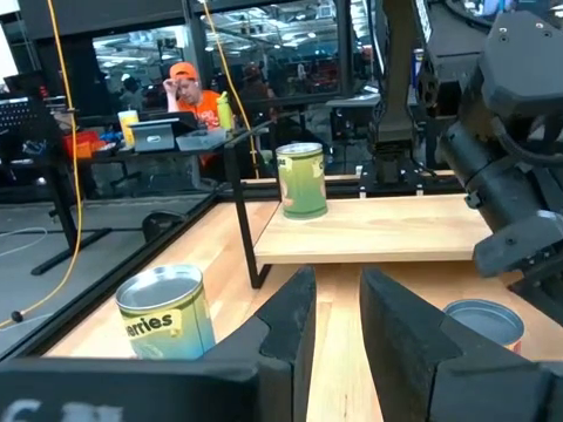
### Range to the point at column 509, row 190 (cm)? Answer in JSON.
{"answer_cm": 28.6}

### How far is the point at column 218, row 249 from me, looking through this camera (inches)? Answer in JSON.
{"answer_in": 24.2}

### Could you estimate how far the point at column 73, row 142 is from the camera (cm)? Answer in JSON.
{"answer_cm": 230.8}

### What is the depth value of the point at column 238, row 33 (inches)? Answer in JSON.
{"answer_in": 134.3}

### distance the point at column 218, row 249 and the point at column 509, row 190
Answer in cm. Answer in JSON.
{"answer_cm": 43.7}

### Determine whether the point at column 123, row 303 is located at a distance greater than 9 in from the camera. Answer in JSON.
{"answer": true}

